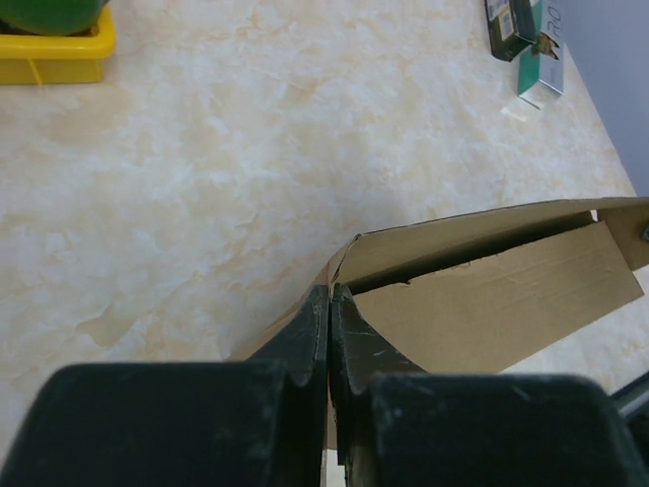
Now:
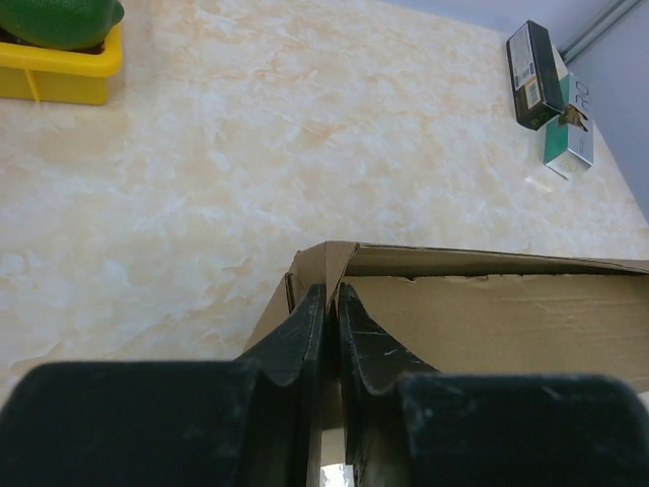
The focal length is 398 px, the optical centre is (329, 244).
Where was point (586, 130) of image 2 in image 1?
[557, 58]
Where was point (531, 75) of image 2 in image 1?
[505, 5]
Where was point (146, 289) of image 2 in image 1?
[173, 251]
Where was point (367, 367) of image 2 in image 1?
on the gripper
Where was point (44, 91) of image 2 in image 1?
[45, 75]
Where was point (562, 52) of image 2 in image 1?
out of view
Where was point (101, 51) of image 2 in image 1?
[96, 33]
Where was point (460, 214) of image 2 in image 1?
[441, 153]
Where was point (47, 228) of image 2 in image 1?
[76, 207]
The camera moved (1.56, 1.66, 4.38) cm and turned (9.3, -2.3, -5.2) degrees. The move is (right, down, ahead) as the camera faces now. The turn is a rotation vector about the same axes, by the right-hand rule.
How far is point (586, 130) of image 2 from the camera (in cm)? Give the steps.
Same point in image 1: (557, 58)
Lens distortion: small
Corrected for the turn = (557, 58) rotated by (-9.3, 2.3, 5.2) degrees = (578, 149)
Disparity in y = 149 − 130 = 19 px
Pixels from centre = 149 − 244 = -95 px
Depth = (focal length × move down − pixels from centre × move ahead) / disparity = (398 × 1.66 − (-95) × 4.38) / 19 = (660.68 − (-416.1)) / 19 = 1076.78 / 19 = 56.7 cm
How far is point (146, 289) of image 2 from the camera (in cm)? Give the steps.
Same point in image 1: (173, 251)
Lens distortion: small
Corrected for the turn = (173, 251) rotated by (-9.3, 2.3, 5.2) degrees = (186, 302)
Disparity in x = 186 − 146 = 40 px
Pixels from centre = 186 − 329 = -143 px
Depth = (focal length × move right − pixels from centre × move ahead) / disparity = (398 × 1.56 − (-143) × 4.38) / 40 = (620.88 − (-626.34)) / 40 = 1247.22 / 40 = 31.2 cm
